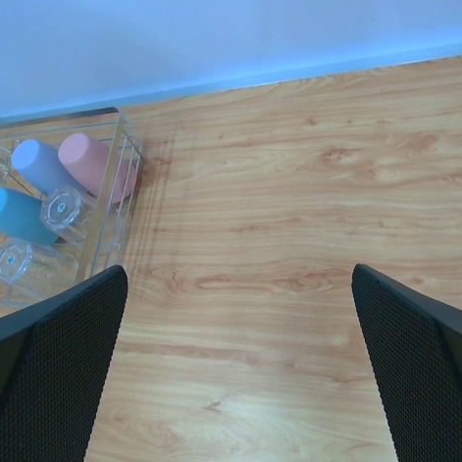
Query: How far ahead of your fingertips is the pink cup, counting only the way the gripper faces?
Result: 33.2 cm
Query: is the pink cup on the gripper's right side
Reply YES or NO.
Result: NO
